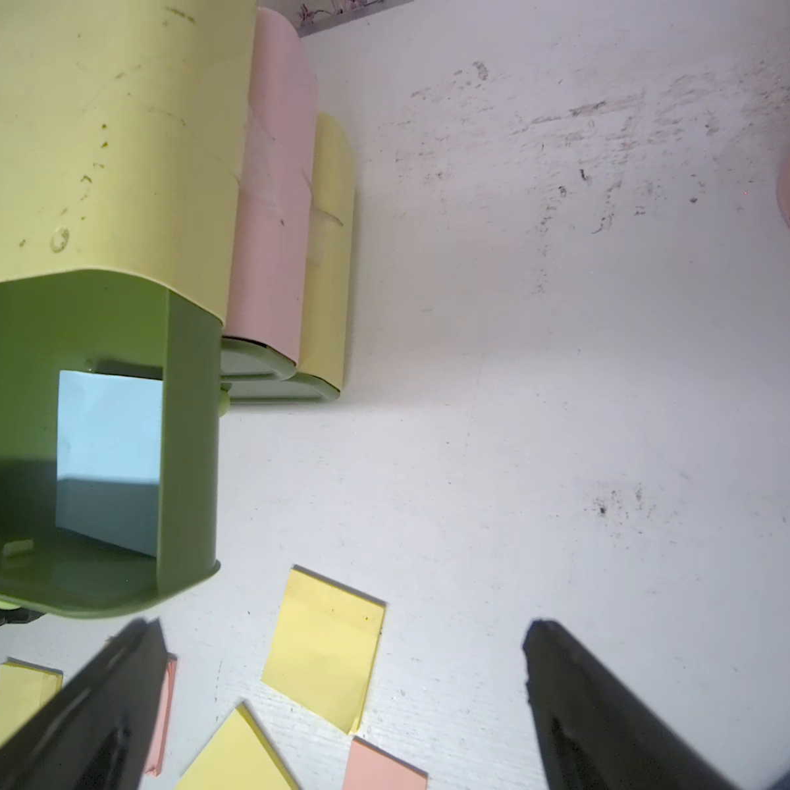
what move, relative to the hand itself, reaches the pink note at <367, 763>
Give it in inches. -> right by 0.8, down by 9.7, forward by 3.8
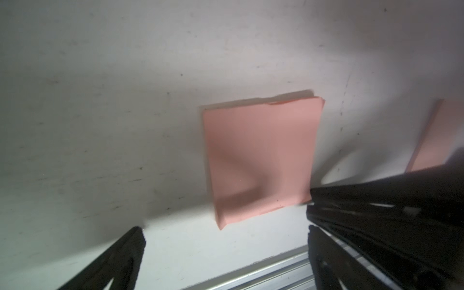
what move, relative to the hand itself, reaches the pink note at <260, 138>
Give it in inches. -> right by 0.8, up by 1.7, forward by 1.4
